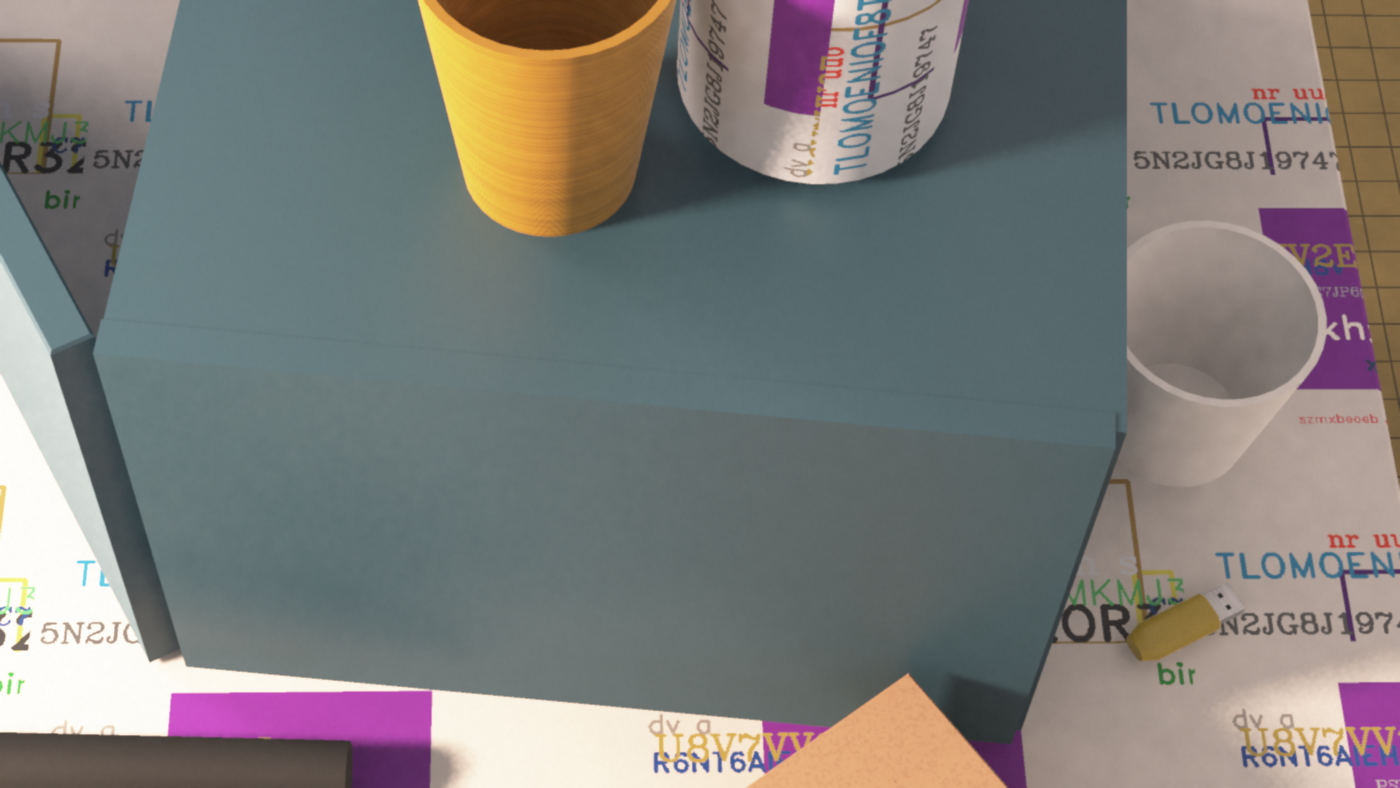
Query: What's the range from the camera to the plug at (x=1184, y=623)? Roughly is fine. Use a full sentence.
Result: In this image, the depth of the plug at (x=1184, y=623) is roughly 38 inches.
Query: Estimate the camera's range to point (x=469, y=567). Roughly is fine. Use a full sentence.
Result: From the viewpoint of this photo, point (x=469, y=567) is 34 inches away.
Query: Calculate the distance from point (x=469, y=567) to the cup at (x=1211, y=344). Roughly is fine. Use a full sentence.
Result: Taking depth into account, point (x=469, y=567) and the cup at (x=1211, y=344) are 13 inches apart.
